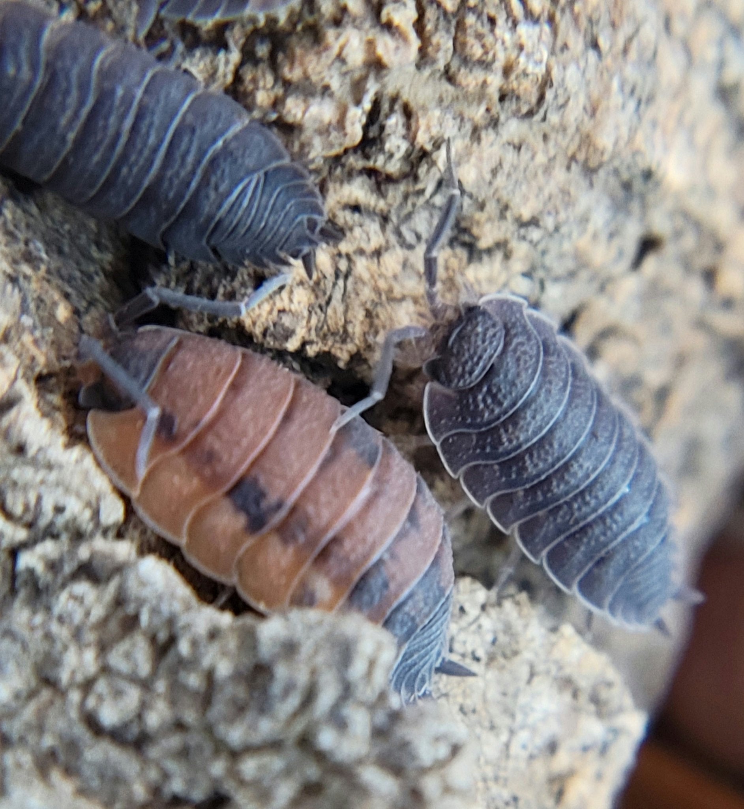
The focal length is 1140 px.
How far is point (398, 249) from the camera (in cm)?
3.1
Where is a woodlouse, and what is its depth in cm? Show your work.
Pixel: (545, 447)
Opposite edges: (425, 253), (662, 625)
Size in pixels = sqrt((662 - 425)^2 + (625 - 253)^2) = 441 px
Actual size: about 1.3 cm
Depth = focal length * actual size / size in pixels = 1140 * 1.3 / 441 = 3.4 cm
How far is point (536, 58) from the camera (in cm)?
2.9
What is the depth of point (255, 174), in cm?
2.8
